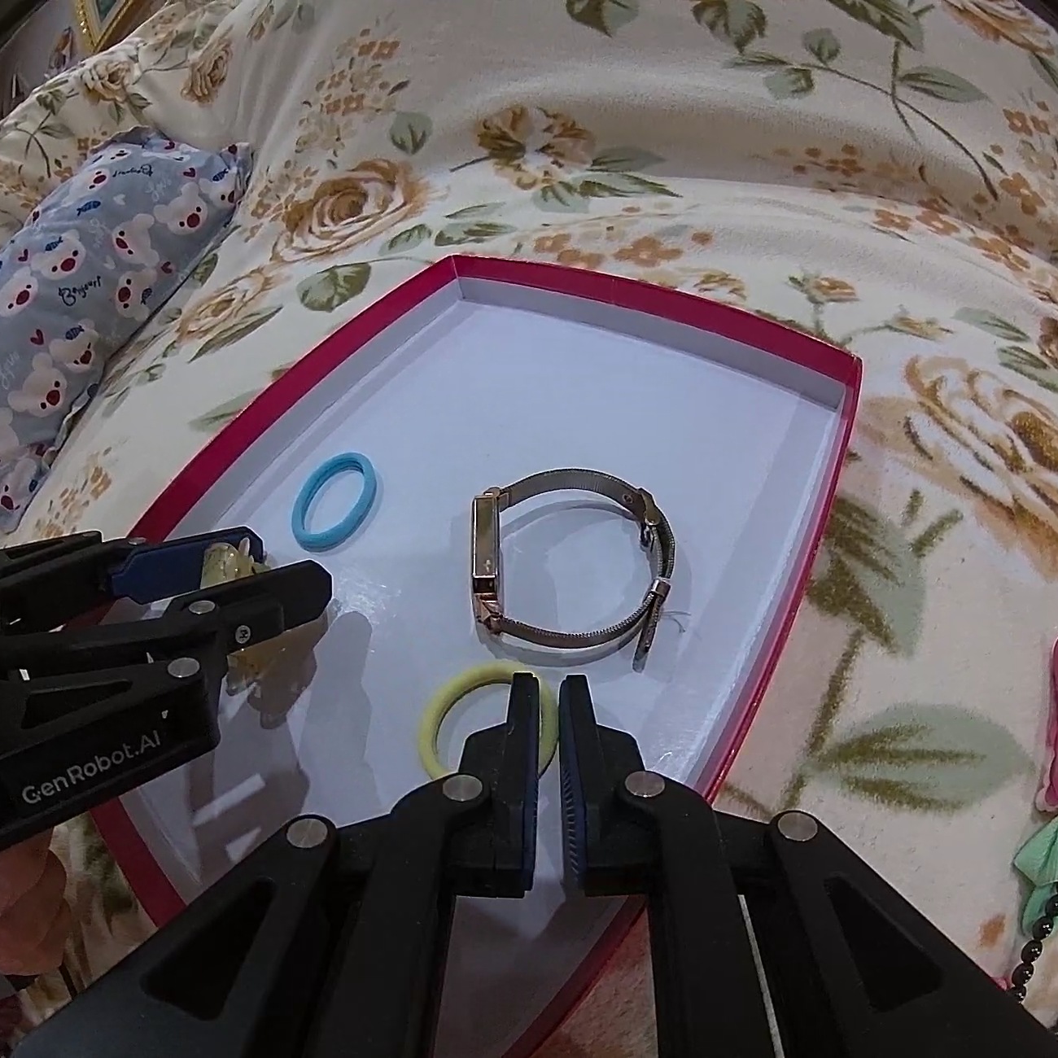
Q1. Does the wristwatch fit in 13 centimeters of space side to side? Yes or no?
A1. yes

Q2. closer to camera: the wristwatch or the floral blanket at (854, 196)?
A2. the wristwatch

